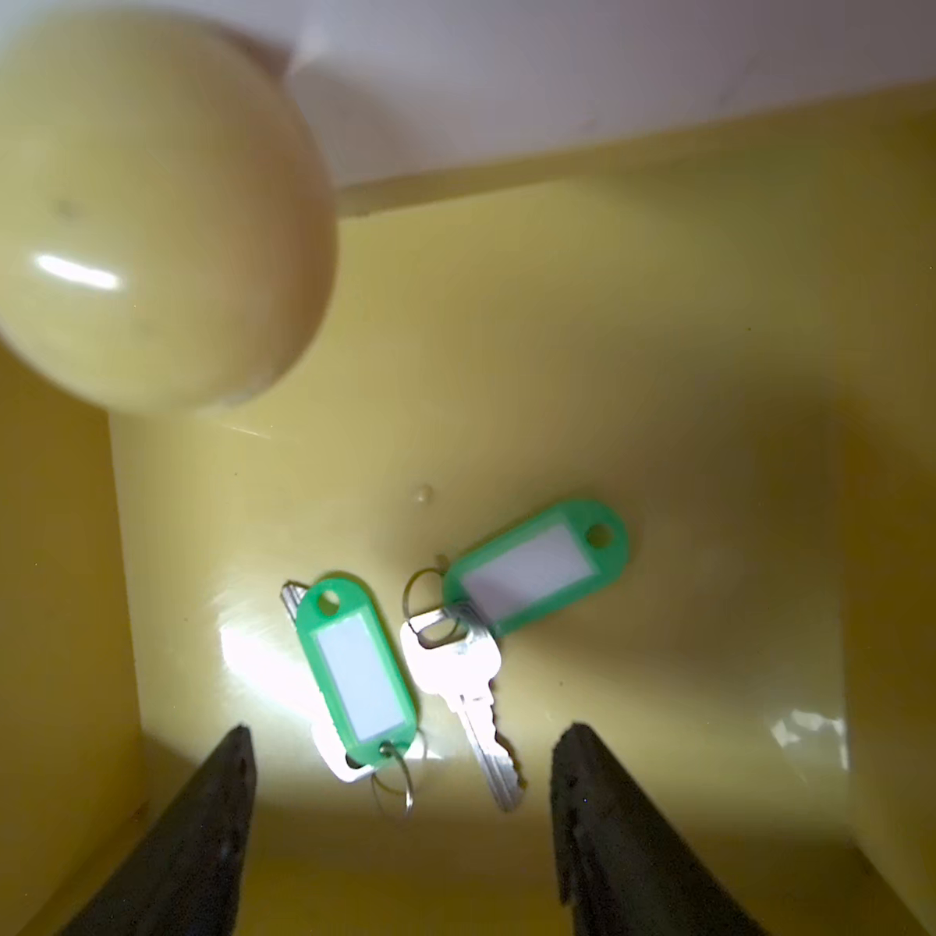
Lengthwise, the green tag seen at (563, 554) comes in at around 4.2 cm.
In this image, the depth of the green tag seen at (563, 554) is roughly 13.0 cm.
From the green tag seen at (563, 554) to the key seen at (454, 671) it is 4.0 cm.
